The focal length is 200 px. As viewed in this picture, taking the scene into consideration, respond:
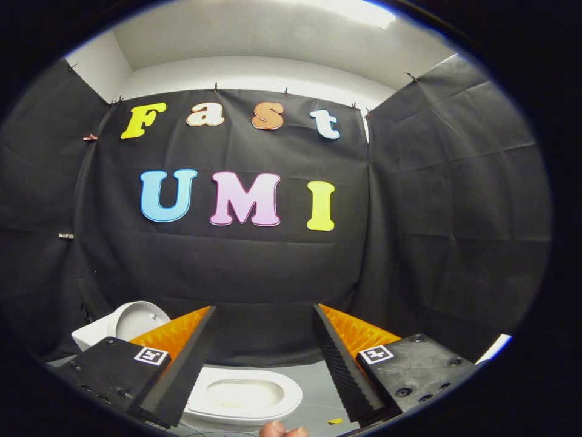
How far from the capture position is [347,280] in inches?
41.82

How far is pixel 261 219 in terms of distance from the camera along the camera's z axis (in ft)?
3.218

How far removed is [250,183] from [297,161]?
1.015 ft

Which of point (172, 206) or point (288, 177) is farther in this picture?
point (288, 177)

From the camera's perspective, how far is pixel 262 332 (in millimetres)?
944

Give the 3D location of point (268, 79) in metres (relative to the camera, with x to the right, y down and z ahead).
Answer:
(-0.125, -1.238, 1.130)

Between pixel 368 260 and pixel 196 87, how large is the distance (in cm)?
177.7

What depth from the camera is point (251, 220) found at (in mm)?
970

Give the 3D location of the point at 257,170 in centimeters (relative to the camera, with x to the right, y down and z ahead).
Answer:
(-17.6, -29.9, 101.4)

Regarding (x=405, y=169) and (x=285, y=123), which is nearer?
(x=405, y=169)

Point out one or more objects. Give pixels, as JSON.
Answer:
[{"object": "white tank", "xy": [87, 335]}, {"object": "small yellow scrap", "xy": [335, 420]}, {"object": "grey floor", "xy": [320, 388]}, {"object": "round white lid", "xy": [140, 319]}]

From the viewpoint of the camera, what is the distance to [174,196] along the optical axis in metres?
0.880

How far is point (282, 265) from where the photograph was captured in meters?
0.983

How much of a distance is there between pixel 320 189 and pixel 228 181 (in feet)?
1.641

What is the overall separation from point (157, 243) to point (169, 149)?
618 mm

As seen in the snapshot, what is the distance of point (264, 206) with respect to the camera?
3.258ft

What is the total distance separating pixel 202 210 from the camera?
0.914 meters
